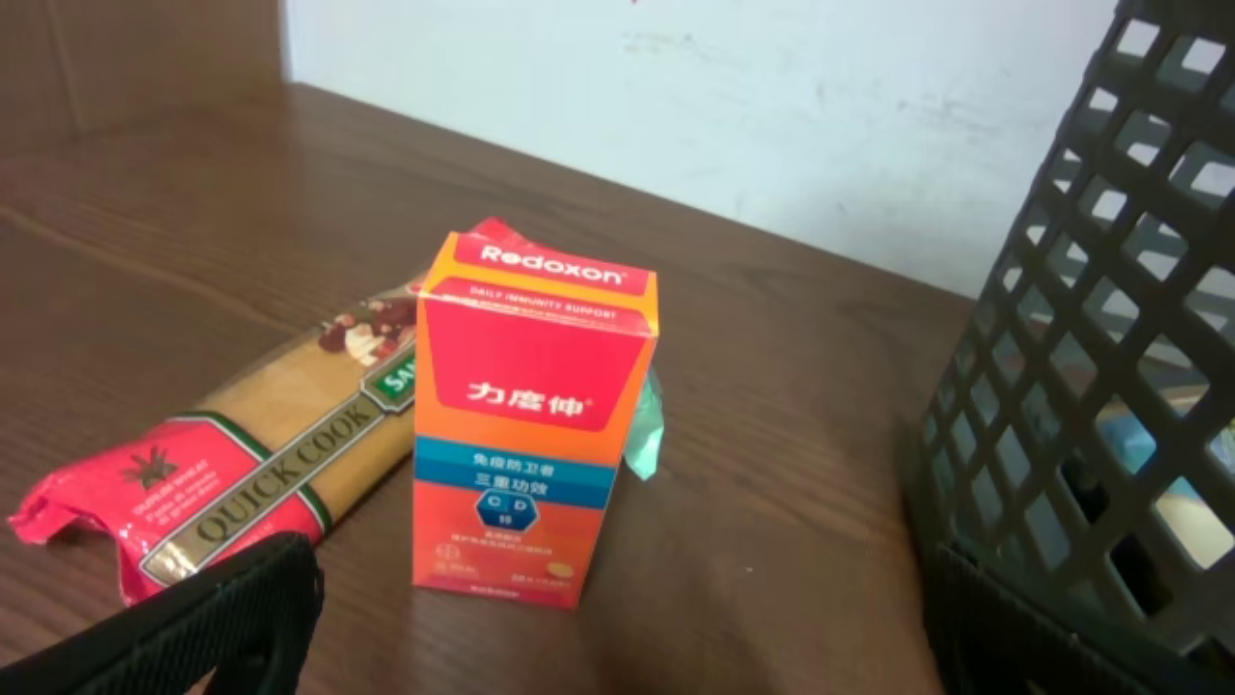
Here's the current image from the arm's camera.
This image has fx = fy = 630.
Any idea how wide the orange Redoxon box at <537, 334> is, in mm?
Probably around 67 millimetres.
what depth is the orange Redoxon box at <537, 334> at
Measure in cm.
Depth: 17.8 centimetres.
